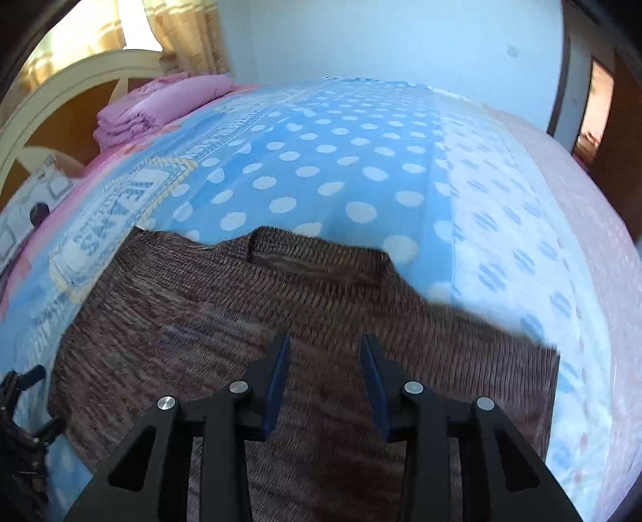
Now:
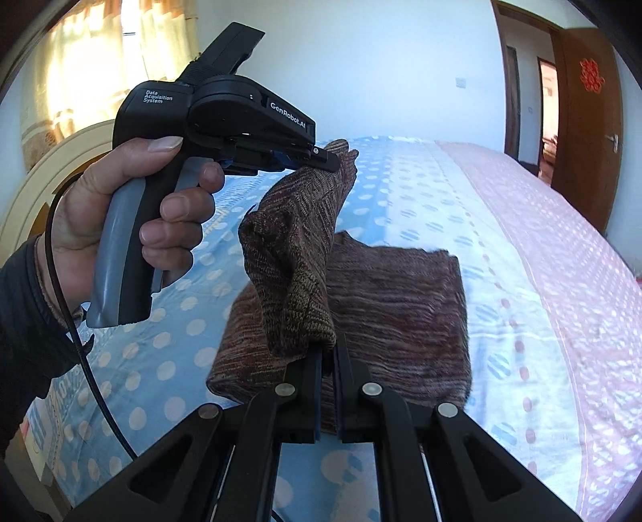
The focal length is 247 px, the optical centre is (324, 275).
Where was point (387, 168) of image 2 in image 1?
[437, 126]
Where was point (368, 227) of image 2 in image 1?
[425, 241]
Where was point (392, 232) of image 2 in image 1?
[466, 263]
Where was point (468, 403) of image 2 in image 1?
out of view
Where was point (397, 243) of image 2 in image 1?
[477, 300]
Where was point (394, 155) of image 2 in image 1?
[441, 110]
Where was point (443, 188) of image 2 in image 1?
[518, 178]
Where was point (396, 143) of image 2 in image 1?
[438, 95]
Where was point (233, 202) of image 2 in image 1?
[209, 150]
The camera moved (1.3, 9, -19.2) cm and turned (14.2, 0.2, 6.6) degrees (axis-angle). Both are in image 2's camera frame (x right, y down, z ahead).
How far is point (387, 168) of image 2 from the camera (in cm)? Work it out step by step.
Same point in image 1: (437, 126)
Lens distortion: too large to triangulate
Depth by eye: about 65.3 cm
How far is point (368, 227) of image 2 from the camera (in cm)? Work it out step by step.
Same point in image 1: (425, 241)
Lens distortion: too large to triangulate
Depth by eye: about 39.7 cm
